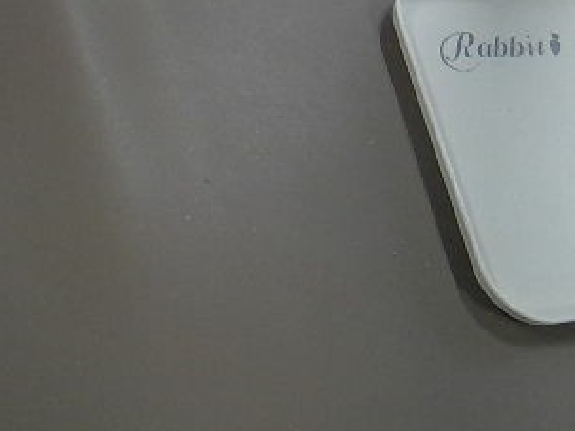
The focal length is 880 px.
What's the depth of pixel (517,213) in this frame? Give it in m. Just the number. 0.494
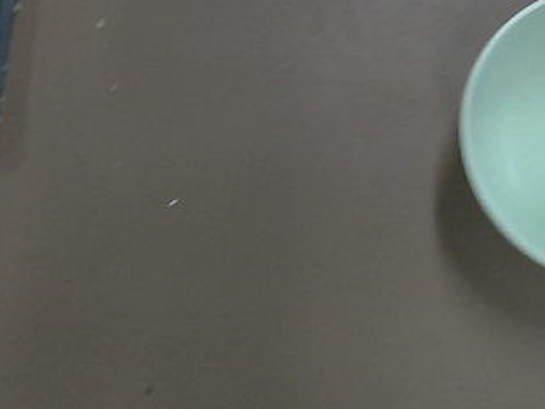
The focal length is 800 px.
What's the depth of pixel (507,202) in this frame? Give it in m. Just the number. 0.362
